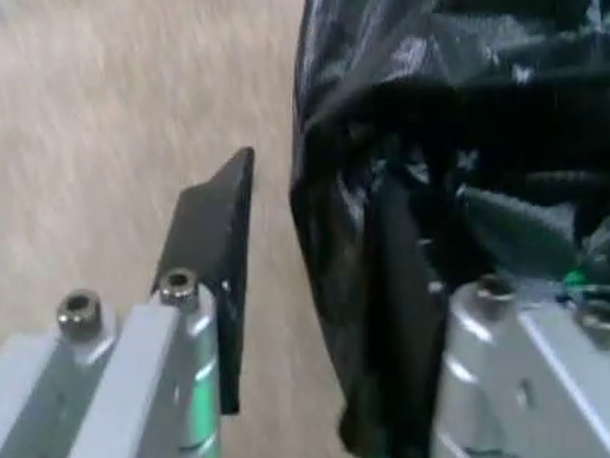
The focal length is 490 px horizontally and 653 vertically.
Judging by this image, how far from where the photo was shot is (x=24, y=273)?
13.28 inches

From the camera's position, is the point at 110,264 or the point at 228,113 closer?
the point at 110,264

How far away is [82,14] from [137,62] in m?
0.080

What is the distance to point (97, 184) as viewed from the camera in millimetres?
380

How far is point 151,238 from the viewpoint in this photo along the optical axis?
1.198ft

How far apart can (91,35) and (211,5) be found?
12.1cm

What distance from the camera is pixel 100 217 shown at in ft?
1.204

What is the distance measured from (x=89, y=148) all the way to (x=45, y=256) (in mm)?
84

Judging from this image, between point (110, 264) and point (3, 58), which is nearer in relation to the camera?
point (110, 264)

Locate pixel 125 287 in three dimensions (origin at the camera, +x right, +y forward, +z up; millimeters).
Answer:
(-129, 344, -31)

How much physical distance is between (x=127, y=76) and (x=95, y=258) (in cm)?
14.9

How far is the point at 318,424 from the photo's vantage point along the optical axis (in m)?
0.319

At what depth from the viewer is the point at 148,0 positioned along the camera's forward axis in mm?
479

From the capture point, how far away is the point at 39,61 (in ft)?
1.411

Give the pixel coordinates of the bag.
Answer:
[518,94]

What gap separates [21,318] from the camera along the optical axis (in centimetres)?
32.3

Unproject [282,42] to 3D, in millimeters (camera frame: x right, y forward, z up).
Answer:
(-22, 470, 137)
